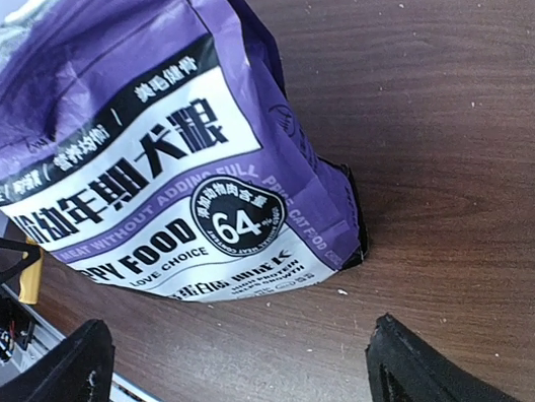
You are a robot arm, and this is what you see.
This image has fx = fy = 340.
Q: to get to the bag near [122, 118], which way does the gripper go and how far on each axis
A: Left: 5.8 cm, up: 3.8 cm, forward: 9.5 cm.
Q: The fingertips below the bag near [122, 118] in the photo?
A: Yes.
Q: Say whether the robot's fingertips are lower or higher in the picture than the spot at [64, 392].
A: Higher.
